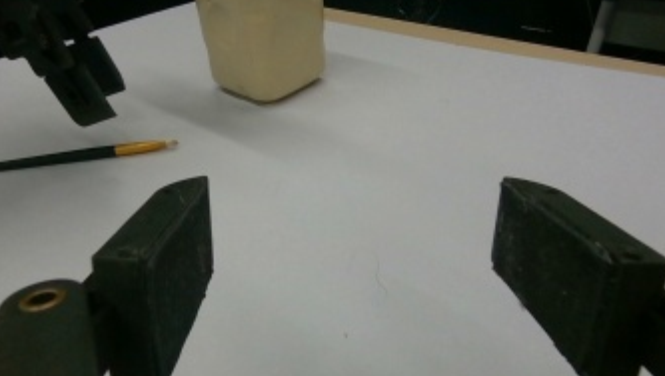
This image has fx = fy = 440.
Input: Quick check: how far is point 30,35 from the cream cup at 260,19, in cm? Tell me briefly. Write "NOT_FOUND" for anything that's not in the picture.
Output: Just about 14.1 centimetres.
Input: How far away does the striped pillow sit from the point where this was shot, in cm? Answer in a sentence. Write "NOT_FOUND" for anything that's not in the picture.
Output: NOT_FOUND
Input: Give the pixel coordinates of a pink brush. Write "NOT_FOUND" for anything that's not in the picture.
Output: NOT_FOUND
